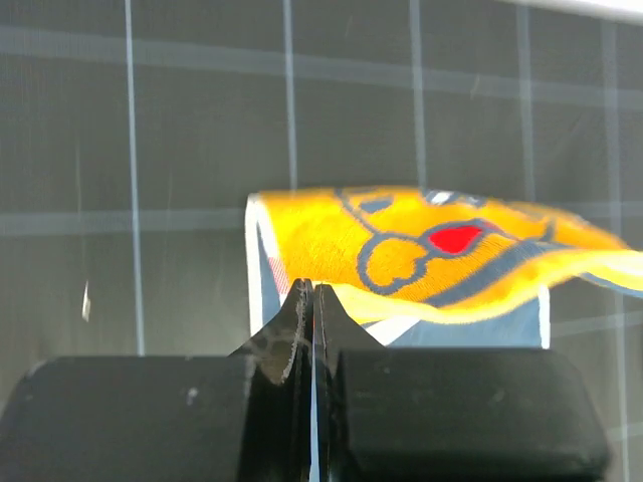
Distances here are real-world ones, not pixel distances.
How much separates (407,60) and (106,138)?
0.741 feet

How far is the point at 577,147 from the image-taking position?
0.362 meters

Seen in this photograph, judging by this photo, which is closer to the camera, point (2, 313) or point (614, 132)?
point (2, 313)

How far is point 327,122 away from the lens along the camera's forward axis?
288 mm

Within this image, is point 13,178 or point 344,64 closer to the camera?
point 13,178

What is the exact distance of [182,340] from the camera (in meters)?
0.255

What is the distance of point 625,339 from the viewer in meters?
0.377

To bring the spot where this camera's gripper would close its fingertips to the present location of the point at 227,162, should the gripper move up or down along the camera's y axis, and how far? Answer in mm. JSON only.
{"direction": "up", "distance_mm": 73}

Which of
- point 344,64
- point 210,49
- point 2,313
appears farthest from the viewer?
point 344,64

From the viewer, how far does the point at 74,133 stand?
0.239 m

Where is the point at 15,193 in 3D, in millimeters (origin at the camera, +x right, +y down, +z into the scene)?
(-180, -29, 229)

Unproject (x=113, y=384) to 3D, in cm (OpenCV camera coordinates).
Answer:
(-1.7, 1.2, 3.3)

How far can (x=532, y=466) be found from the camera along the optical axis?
0.029 meters

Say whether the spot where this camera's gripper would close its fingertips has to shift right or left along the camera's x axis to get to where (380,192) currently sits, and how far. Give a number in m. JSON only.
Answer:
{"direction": "right", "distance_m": 0.047}

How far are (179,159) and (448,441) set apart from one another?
0.259m

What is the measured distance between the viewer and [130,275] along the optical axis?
0.246m

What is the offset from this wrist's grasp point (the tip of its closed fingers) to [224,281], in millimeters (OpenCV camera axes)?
(-62, 8, 115)

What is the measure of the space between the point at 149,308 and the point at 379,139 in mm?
202

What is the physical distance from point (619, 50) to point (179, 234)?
1.448ft

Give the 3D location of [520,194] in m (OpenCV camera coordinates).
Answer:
(0.172, -0.042, 0.341)

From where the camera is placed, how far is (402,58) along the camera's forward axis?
1.011 ft

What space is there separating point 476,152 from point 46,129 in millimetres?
309

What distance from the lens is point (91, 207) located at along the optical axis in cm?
24.1

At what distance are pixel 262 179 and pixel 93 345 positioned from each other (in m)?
0.150

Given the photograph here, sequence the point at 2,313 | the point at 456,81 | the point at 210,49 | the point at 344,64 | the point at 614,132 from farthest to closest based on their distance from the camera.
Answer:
the point at 614,132 → the point at 456,81 → the point at 344,64 → the point at 210,49 → the point at 2,313

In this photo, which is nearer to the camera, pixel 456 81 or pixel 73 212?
pixel 73 212

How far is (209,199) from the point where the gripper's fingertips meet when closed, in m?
0.142
